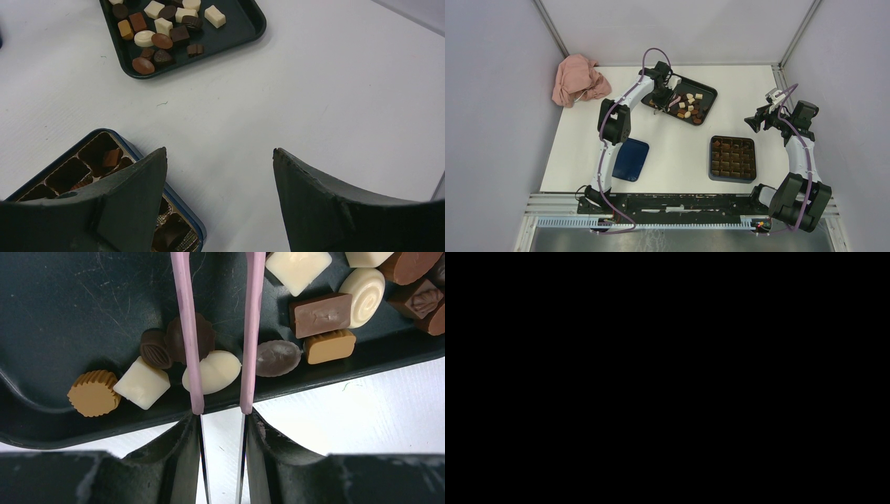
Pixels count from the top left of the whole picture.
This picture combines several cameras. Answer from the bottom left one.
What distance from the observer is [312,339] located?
0.485 feet

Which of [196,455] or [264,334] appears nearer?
[196,455]

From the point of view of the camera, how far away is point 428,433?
243mm

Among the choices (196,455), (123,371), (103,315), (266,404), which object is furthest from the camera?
(266,404)

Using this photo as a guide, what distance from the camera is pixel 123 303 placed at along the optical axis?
13.4cm

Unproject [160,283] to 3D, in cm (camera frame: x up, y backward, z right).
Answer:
(5.6, -13.1, -3.8)

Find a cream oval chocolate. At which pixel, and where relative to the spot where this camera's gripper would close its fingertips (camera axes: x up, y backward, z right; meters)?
[212,371], offset (0.023, 0.002, -0.007)

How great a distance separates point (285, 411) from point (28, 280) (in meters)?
0.19

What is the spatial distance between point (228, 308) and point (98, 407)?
105mm

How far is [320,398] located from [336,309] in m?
0.08

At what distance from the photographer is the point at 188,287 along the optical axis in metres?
0.10

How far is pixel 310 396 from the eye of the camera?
19.2 cm

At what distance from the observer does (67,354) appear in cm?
14.5

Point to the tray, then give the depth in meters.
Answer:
[79,305], 0.131 meters

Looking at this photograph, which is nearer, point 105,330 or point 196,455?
point 196,455

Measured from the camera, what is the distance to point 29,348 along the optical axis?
0.14 metres

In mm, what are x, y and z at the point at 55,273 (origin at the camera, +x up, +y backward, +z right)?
(57, -123, -93)

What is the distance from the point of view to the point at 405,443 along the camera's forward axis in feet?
0.81

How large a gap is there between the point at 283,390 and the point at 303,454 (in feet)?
0.28
